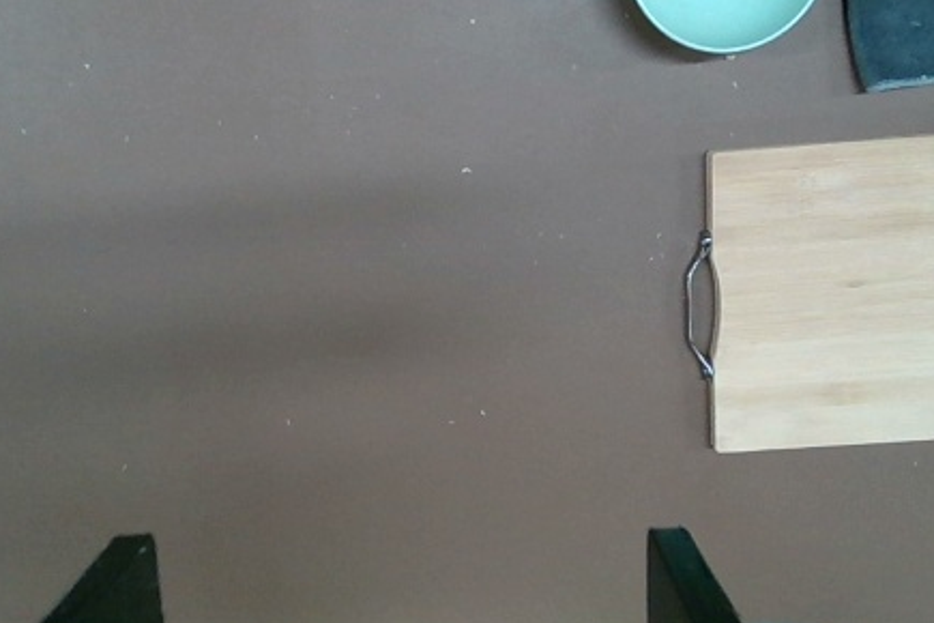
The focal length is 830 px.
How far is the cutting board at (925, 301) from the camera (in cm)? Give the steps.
Physical size ≈ 23.4 cm
Endpoints: (921, 139), (930, 439)
Apparent size = √((930 - 921)² + (439 - 139)²) = 300 px
Depth = focal length × physical size / apparent size = 830 × 23.4 / 300 = 64.7 cm
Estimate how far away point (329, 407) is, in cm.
66.5
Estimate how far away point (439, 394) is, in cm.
65.9
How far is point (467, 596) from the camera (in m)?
0.695
